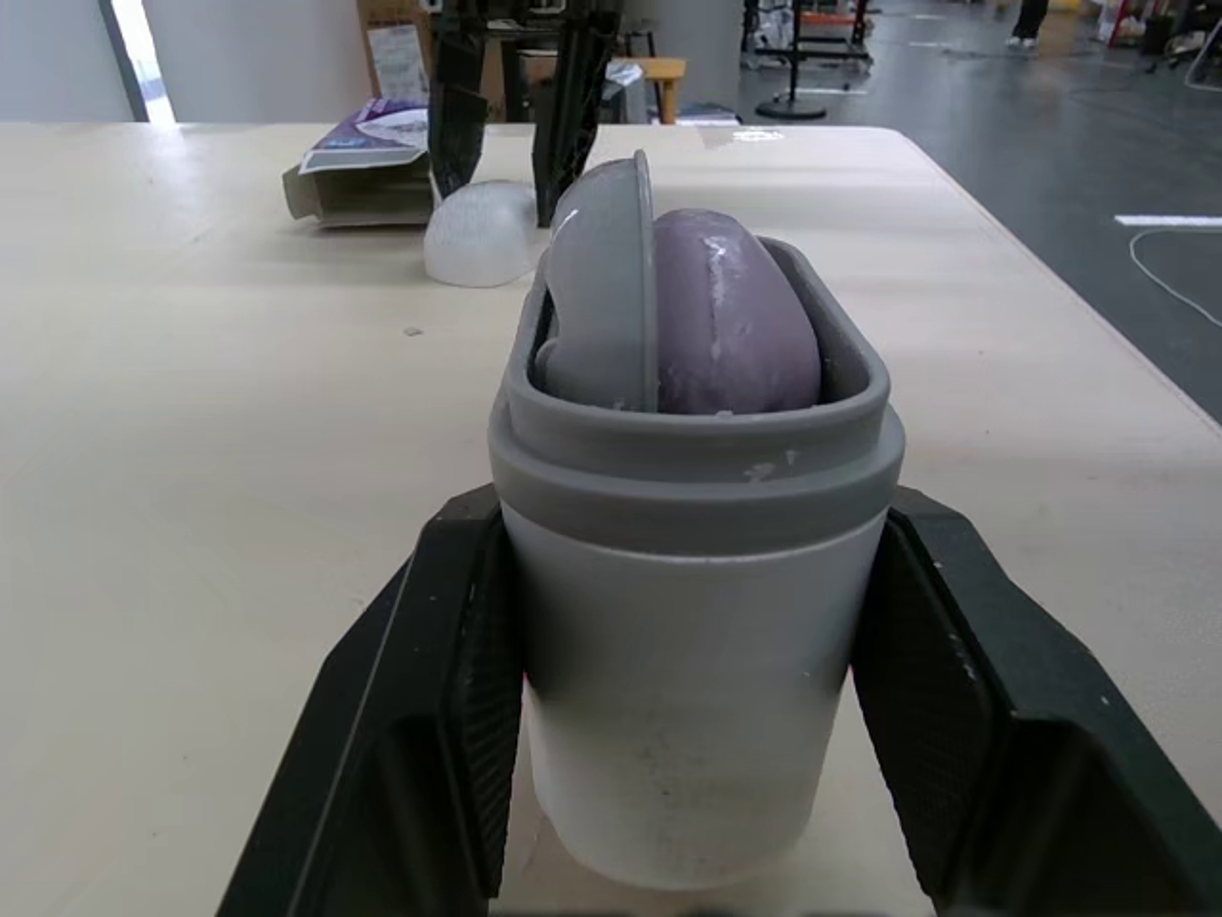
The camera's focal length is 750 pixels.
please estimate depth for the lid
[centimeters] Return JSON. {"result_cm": 30.2}
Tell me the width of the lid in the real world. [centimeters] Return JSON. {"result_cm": 4.5}
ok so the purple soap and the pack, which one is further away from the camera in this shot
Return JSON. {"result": "pack"}
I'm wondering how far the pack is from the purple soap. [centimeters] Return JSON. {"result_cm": 31.1}
